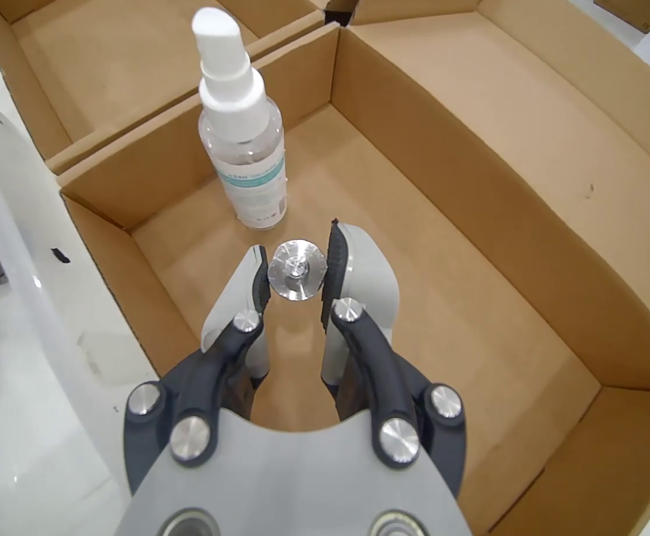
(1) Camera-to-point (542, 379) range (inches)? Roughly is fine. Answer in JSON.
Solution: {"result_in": 8}
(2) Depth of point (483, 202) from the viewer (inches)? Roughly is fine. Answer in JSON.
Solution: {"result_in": 7}
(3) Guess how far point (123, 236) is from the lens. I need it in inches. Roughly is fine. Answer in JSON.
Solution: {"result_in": 7}
